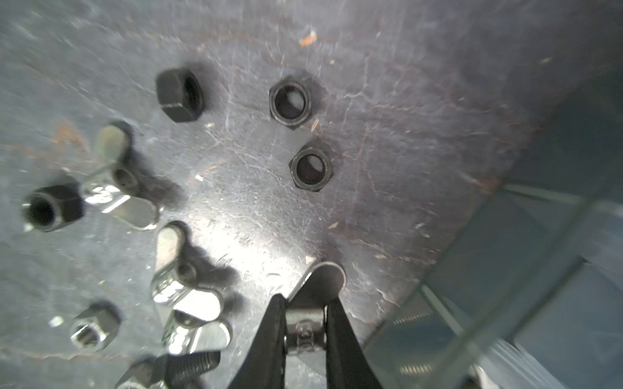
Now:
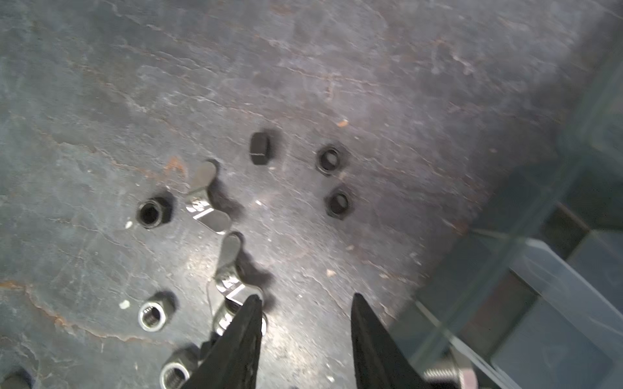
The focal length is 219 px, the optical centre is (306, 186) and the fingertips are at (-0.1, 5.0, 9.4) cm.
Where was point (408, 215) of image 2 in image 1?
[412, 173]
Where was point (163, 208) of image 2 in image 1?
[59, 201]
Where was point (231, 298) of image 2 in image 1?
[178, 308]
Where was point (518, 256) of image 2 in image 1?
[596, 231]
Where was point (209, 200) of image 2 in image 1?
[119, 184]
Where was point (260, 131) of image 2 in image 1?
[179, 67]
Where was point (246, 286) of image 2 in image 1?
[195, 290]
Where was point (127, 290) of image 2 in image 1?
[53, 306]
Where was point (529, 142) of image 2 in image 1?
[604, 39]
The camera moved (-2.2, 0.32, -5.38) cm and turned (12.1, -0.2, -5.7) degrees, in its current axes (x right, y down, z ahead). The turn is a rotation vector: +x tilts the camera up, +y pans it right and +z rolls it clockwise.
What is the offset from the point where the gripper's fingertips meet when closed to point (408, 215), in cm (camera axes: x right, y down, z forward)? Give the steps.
In image 1: (412, 173)
Lens distortion: small, but non-square pixels can throw off triangulation
Depth by eye ≈ 17.2 cm
Right of the camera ≈ 8.0 cm
Down from the camera ≈ 2.1 cm
From the fingertips = (right, down, depth) - fingertips = (8.0, 2.1, 17.2) - (-0.1, 5.0, 9.4) = (8.1, -2.9, 7.8) cm
Between the fingers? no
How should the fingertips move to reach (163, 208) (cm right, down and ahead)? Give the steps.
In image 1: (59, 201)
Lens distortion: small
Without the rotation = (59, 201) rotated by (-12.1, 0.2, 5.7) degrees = (52, 223)
Shift in x = 52 - 163 = -111 px
Pixels from centre = 52 - 306 = -254 px
Depth = (focal length × move right - pixels from centre × move ahead) / shift = (219 × (-2.2) - (-254) × (-5.38)) / (-111) = (-481.8 - 1366.52) / (-111) = -1848.32 / (-111) = 16.7 cm
Right of the camera = (x - centre x) × depth / focal length = (163 - 306) × 16.7 / 219 = -10.9 cm
Down from the camera = (y - centre y) × depth / focal length = (208 - 186) × 16.7 / 219 = 1.7 cm
From the fingertips = (right, down, depth) - fingertips = (-10.9, 1.7, 16.7) - (-0.1, 5.0, 9.4) = (-10.8, -3.3, 7.3) cm
Between the fingers? no
